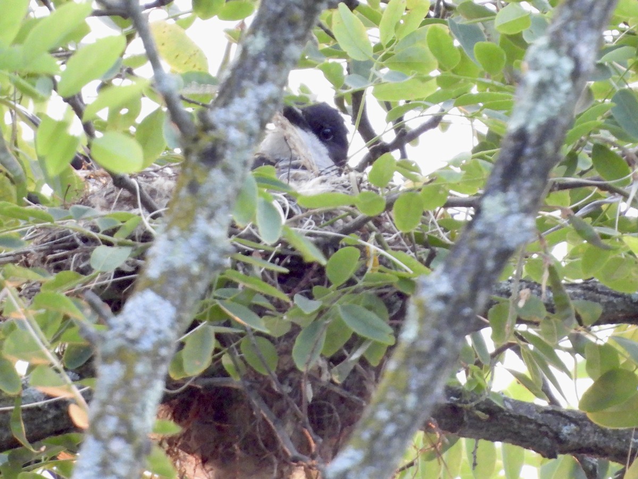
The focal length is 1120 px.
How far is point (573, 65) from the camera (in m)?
0.47
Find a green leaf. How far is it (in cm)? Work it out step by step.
Position in the image: (90, 64)
Opposite edges: (57, 91), (123, 35)
Size in pixels = √((123 - 57)² + (91 - 35)²) = 87 px
True size ≈ 3.7 cm
Depth = focal length × true size / size in pixels = 1120 × 3.7 / 87 = 47.6 cm
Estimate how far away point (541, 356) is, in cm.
66.2
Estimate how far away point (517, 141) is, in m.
0.46
